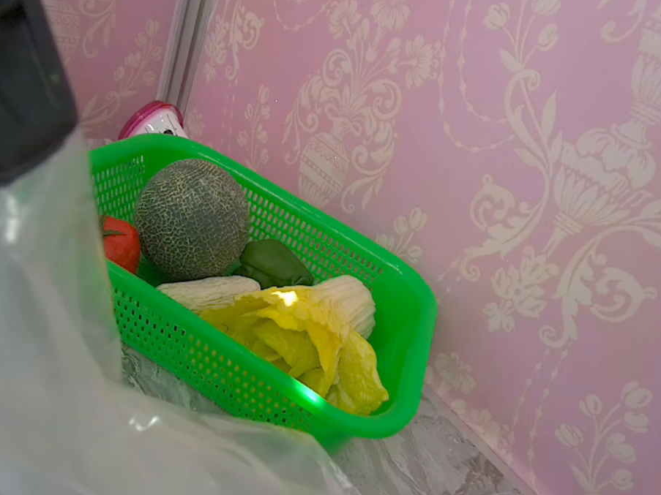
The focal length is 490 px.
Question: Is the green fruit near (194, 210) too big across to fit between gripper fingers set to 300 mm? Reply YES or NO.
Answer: NO

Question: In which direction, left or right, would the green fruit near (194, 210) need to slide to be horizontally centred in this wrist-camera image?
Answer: Right

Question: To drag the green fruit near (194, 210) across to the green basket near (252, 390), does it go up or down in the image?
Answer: Down

